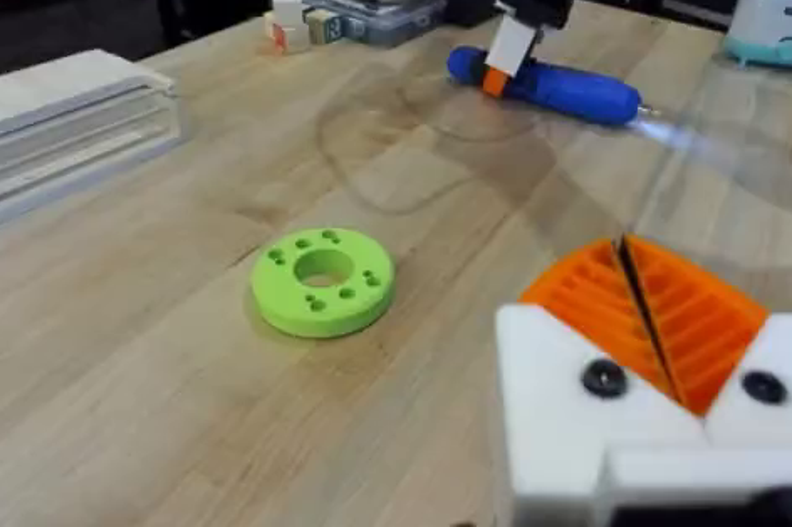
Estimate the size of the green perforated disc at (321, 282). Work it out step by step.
Physical size ≈ 8.6 cm
Endpoints: (252, 282), (393, 282)
Apparent size = 393 − 252 = 141 px
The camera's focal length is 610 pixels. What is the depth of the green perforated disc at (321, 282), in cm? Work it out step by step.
Depth = focal length × physical size / apparent size = 610 × 8.6 / 141 = 37.2 cm
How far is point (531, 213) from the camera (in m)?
0.488
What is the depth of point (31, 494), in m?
0.280
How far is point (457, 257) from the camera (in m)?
0.438
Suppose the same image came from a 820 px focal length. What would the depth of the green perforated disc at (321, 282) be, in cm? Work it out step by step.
Depth = focal length × physical size / apparent size = 820 × 8.6 / 141 = 50.0 cm
